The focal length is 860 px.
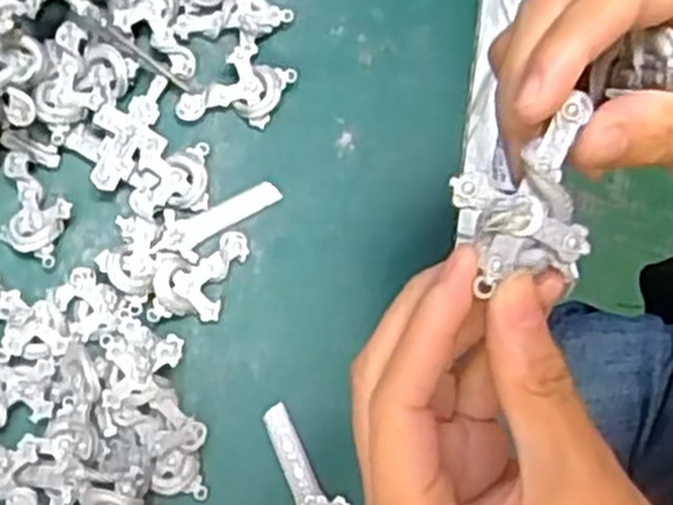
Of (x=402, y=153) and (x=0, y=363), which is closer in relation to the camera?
(x=0, y=363)

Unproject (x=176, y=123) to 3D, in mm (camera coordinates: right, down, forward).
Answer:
(-70, -54, 381)

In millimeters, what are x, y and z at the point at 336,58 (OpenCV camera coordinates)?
(-1, -84, 396)

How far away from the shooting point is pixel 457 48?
0.403m

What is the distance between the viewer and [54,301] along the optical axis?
0.349 metres

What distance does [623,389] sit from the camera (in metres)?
0.462

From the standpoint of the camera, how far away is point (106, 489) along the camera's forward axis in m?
0.314

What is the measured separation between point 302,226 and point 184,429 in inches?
3.98

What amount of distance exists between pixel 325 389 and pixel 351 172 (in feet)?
0.313

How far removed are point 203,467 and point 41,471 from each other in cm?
6.4

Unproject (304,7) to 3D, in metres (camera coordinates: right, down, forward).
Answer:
(-0.015, -0.107, 0.401)

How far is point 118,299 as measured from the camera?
0.350m

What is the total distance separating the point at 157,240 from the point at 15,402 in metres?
0.087

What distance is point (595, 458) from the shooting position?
7.76 inches

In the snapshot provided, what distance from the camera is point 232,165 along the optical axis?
1.244 feet

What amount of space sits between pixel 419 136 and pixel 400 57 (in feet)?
0.125

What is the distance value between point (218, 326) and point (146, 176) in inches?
2.81

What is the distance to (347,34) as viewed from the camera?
0.399 meters

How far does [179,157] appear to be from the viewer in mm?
370

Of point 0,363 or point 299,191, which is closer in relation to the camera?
point 0,363
